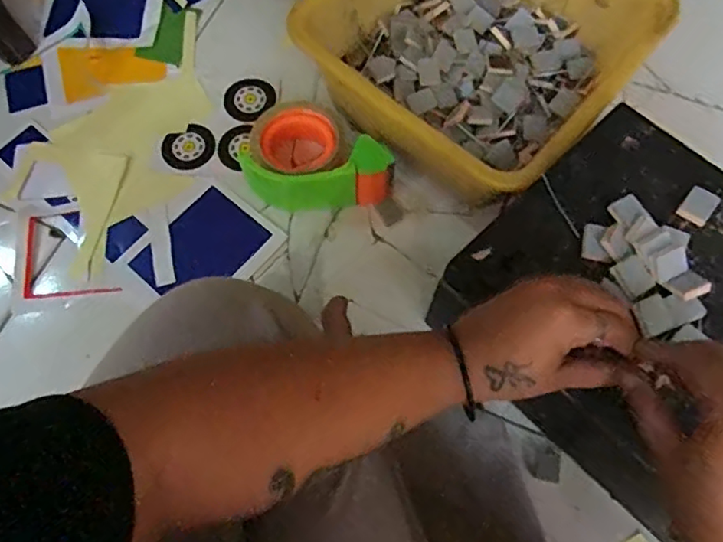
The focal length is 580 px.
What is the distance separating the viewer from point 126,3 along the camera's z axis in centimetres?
67.9

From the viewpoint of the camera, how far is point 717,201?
43.3cm

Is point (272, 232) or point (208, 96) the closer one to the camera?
point (272, 232)

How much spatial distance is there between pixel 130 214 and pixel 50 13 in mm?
306

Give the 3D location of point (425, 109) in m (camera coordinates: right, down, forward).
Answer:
(0.061, -0.156, 0.559)

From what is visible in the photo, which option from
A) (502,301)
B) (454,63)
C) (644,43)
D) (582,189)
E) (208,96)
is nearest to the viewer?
(502,301)

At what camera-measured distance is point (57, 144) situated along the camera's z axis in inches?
23.94

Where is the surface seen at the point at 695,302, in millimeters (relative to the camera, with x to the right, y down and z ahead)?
(223, 21, 399)

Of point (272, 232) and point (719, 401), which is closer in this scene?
point (719, 401)

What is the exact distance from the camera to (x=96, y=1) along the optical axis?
67.6cm

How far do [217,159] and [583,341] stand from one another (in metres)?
0.428

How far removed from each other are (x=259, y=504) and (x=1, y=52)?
28.63 inches

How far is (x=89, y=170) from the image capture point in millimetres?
611

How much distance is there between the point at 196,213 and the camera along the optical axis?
0.592m

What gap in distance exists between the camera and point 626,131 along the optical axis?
1.507ft

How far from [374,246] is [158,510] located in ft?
1.238

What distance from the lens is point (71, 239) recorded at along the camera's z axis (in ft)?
1.897

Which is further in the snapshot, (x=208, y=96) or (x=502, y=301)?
(x=208, y=96)

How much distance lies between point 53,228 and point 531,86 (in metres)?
0.502

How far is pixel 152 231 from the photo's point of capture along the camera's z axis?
58.3 cm

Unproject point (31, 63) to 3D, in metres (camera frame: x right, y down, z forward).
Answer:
(-0.390, -0.246, 0.657)

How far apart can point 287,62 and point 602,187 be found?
1.323ft

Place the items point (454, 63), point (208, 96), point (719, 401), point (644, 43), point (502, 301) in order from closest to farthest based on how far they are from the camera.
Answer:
point (719, 401)
point (502, 301)
point (644, 43)
point (454, 63)
point (208, 96)
